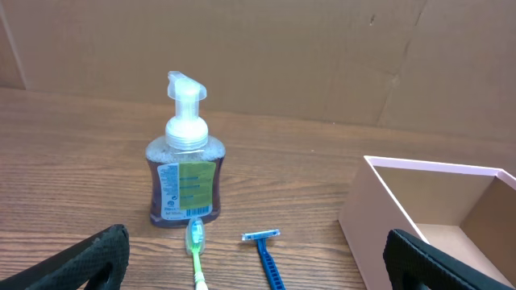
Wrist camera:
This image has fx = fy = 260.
Prompt: If the robot grabbed at the view's centre and missed the box at (x=447, y=201), on which side of the box at (x=447, y=201) did that attempt land, right or left?
Response: left

Prompt: If the robot shifts sideways to the camera's right, does it go away from or toward the box at (x=447, y=201)?
Response: toward

